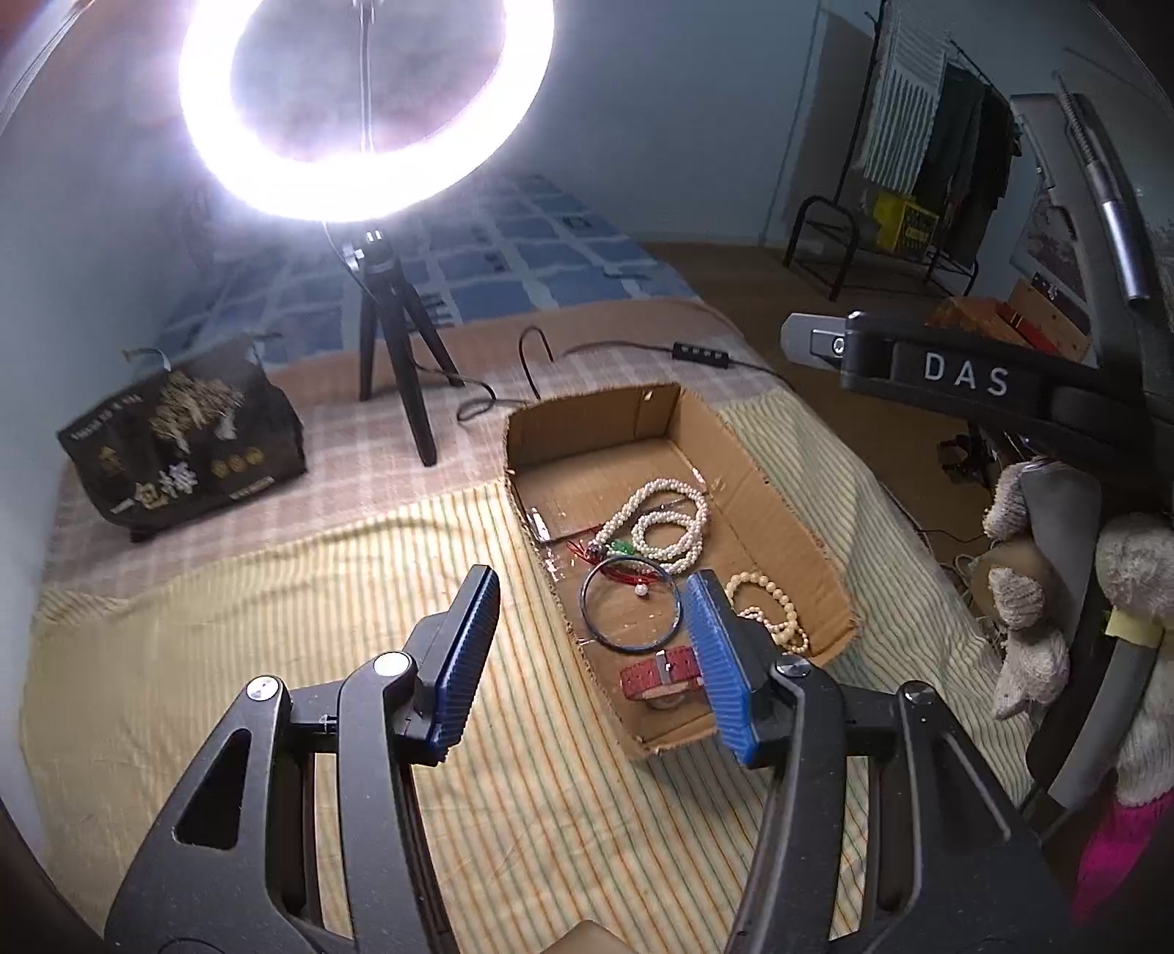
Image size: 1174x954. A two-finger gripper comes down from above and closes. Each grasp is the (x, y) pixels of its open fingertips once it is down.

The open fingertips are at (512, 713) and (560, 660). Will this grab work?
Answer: No

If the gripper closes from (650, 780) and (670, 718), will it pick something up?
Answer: Yes

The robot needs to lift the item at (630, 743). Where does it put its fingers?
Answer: [[589, 741], [625, 699]]

